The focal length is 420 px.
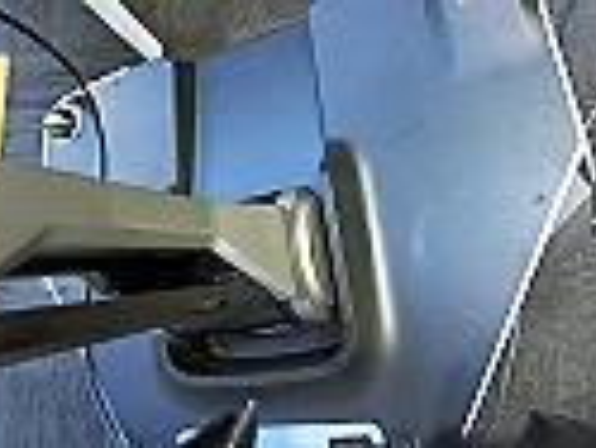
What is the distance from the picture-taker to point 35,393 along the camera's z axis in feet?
2.966

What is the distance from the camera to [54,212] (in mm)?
172

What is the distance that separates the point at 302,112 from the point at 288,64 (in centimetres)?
7.6

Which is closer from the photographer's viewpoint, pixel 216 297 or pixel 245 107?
pixel 216 297

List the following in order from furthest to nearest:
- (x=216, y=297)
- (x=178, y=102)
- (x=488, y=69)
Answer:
(x=178, y=102) → (x=488, y=69) → (x=216, y=297)

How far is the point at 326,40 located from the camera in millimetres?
461

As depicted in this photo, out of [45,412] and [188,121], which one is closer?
[188,121]

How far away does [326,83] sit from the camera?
17.74 inches

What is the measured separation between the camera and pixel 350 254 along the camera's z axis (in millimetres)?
396

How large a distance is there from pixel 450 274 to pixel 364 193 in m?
0.112

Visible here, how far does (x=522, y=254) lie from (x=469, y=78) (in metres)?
0.175

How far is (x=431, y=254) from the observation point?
37.4 cm

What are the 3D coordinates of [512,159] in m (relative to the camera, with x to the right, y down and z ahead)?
(0.193, -0.058, 0.365)

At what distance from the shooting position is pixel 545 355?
552 millimetres

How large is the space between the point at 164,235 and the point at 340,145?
248mm

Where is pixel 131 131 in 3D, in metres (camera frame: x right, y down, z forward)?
(-0.214, -0.120, 0.547)

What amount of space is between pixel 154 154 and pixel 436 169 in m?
0.338

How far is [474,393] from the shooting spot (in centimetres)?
33.7

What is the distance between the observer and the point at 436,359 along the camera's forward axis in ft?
1.162

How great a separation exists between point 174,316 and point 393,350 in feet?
0.707

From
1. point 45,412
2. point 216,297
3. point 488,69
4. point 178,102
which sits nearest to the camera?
point 216,297

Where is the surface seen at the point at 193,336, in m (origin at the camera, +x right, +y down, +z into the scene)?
(-0.107, 0.115, 0.431)

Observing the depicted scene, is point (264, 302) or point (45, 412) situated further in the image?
point (45, 412)
